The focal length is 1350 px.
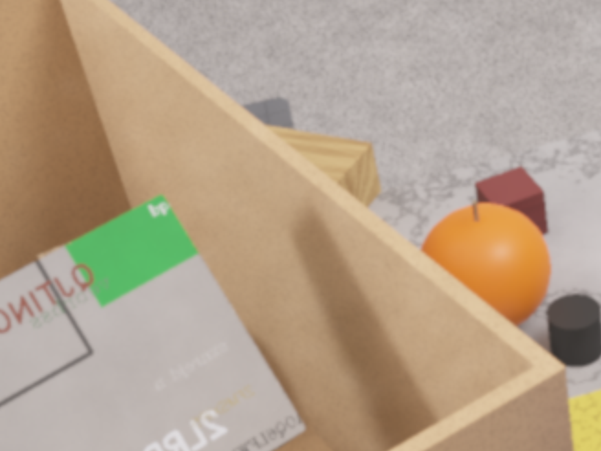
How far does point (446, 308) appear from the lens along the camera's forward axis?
397mm

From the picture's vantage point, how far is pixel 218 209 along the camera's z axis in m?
0.569

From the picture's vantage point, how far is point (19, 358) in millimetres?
423

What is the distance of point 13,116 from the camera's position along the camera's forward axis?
26.12 inches

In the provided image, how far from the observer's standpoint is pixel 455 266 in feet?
1.958

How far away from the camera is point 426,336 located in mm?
421

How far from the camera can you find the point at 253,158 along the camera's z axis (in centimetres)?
49.5

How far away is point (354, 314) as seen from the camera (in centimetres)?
47.3
